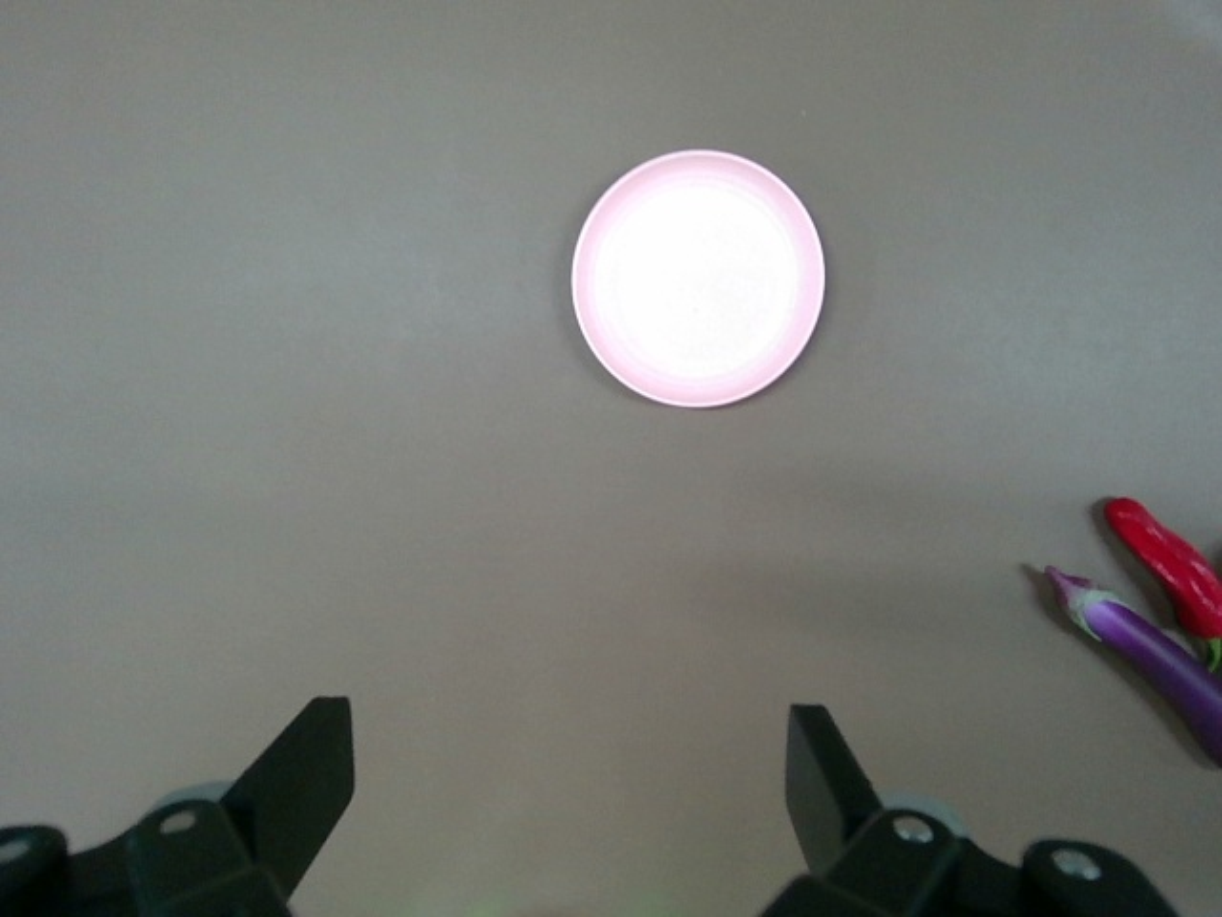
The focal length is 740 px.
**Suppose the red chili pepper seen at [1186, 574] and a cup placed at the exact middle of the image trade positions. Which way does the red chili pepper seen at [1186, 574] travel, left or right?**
Left.

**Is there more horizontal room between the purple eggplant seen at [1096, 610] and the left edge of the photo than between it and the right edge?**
Yes.

